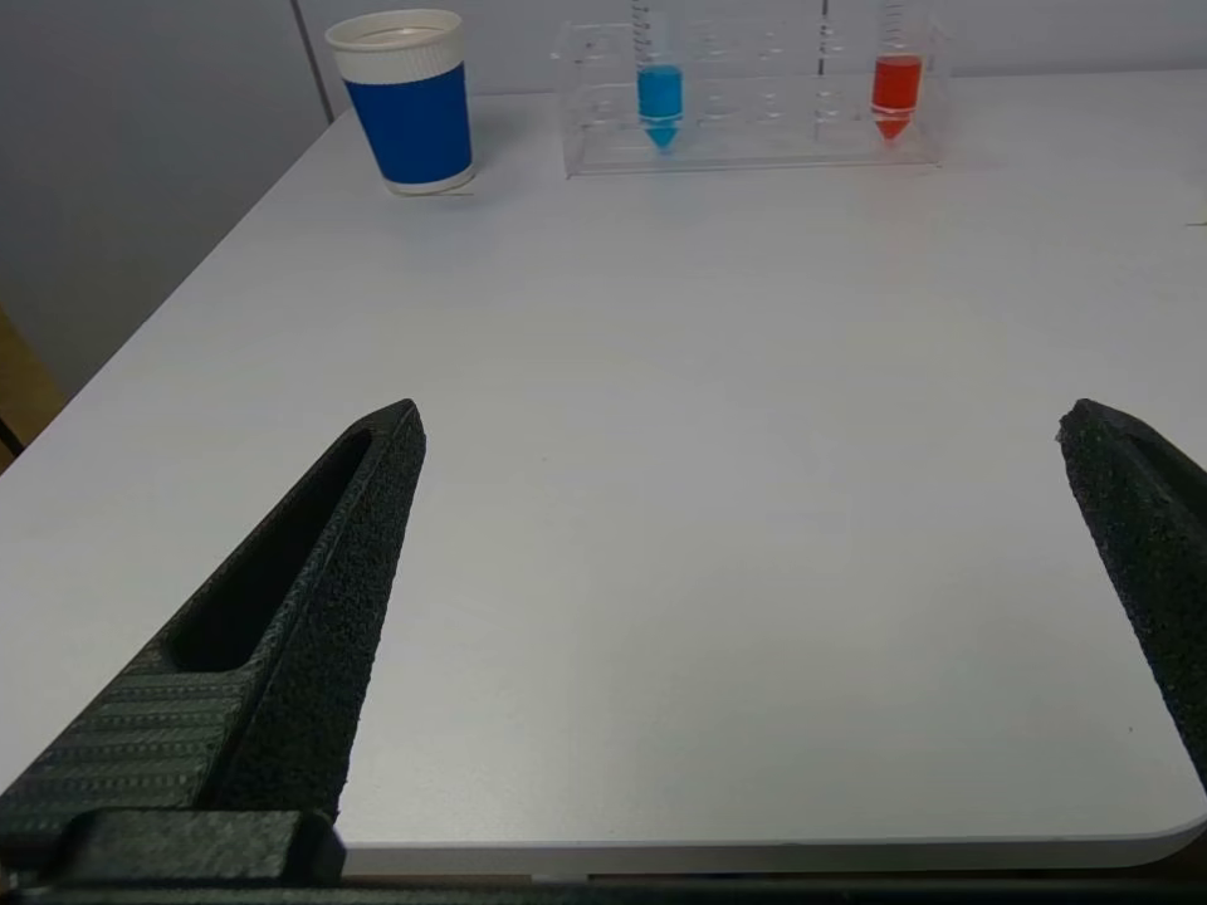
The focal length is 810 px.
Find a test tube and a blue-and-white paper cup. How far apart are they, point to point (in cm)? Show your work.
Test tube: at (660, 89), depth: about 50.7 cm
Blue-and-white paper cup: at (397, 48), depth: about 45.6 cm
Gap in the image plane: about 14.8 cm
Depth gap = 50.7 - 45.6 = 5.1 cm
Distance = sqrt(gap in the image plane^2 + depth gap^2) = sqrt(14.8^2 + 5.1^2) = 15.7 cm
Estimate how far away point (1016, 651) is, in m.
0.247
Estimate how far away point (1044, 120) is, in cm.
58.1
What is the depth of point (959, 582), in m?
0.268
